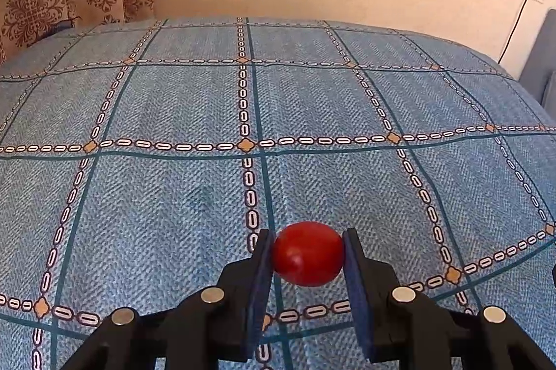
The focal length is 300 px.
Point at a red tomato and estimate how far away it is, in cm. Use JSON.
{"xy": [306, 251], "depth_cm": 10.7}
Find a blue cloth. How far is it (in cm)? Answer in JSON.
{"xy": [124, 161], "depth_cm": 18.7}
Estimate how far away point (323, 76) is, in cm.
31.0
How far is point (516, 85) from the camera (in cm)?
39.6
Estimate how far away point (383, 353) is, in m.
0.064
